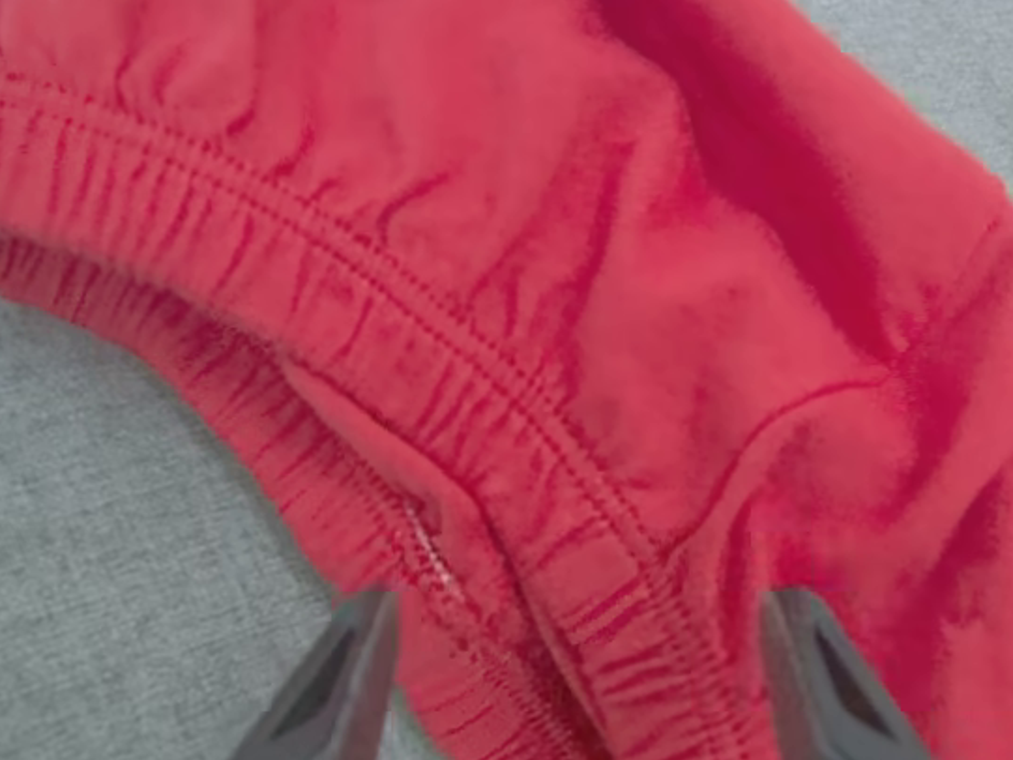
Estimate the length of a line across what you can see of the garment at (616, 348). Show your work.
Real size ≈ 10.9 cm
Endpoints: (326, 574), (914, 117)
Size in pixels = sqrt((914 - 326)^2 + (574 - 117)^2) = 745 px
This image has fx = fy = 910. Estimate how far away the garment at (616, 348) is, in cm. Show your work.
Depth = focal length * real size / size in pixels = 910 * 10.9 / 745 = 13.3 cm
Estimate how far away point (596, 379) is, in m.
0.129
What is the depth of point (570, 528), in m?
0.127
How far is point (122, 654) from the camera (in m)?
0.126
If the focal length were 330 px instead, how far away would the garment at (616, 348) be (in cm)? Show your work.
Depth = focal length * real size / size in pixels = 330 * 10.9 / 745 = 4.8 cm
